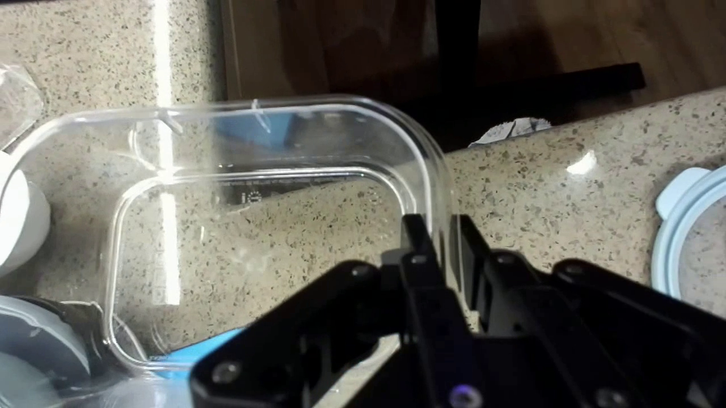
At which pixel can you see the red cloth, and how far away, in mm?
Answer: There isn't a red cloth in this view.
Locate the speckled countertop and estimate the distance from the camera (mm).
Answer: (539, 209), 322 millimetres
